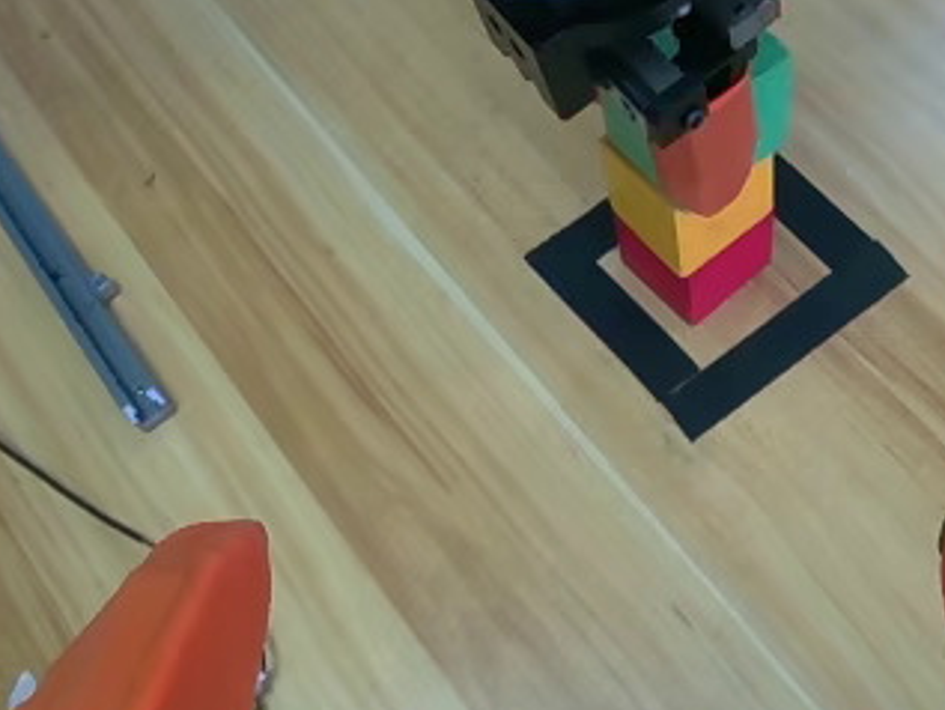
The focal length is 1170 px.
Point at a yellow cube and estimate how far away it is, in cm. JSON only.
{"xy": [684, 237], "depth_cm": 37.4}
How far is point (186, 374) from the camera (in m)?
0.457
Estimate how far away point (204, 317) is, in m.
0.465
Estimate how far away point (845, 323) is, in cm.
42.6
